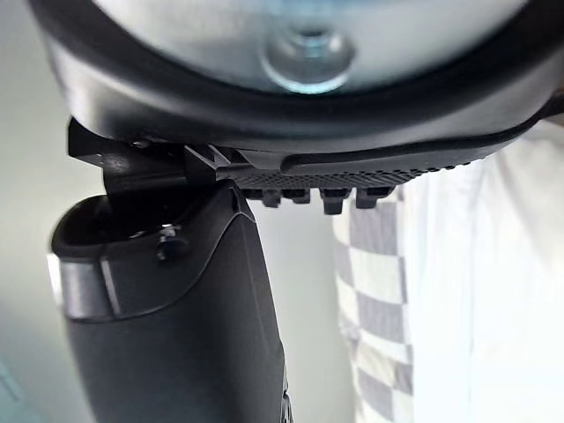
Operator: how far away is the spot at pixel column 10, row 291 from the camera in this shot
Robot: ~34.3 in
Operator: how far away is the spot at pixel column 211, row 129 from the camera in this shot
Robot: ~2.2 in
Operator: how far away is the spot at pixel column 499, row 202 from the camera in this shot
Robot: ~11.9 in
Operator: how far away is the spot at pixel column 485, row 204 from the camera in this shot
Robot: ~12.9 in
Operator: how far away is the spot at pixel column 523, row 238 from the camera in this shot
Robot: ~10.8 in
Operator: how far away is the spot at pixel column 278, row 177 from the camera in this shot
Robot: ~3.4 in
